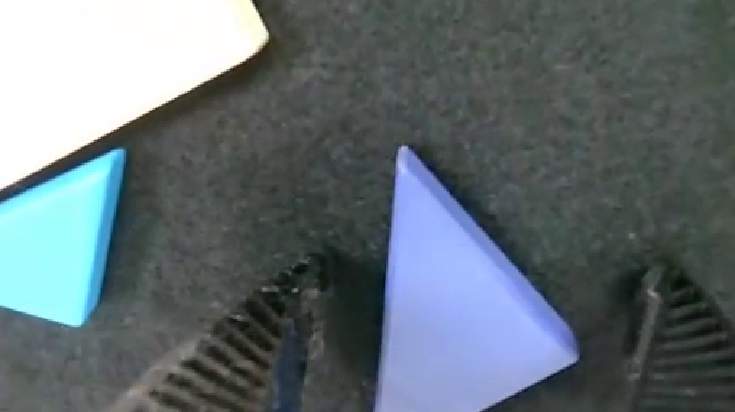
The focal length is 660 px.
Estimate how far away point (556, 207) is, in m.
0.114
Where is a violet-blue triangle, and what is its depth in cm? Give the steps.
Position in the image: (450, 327)
Endpoints: (384, 305), (564, 321)
Span in the image = √((564 − 384)² + (321 − 305)²) = 181 px
Actual span ≈ 3.3 cm
Depth = focal length × actual span ÷ span in the image = 660 × 3.3 ÷ 181 = 12.0 cm
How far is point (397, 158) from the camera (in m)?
0.107
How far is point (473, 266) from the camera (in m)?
0.110
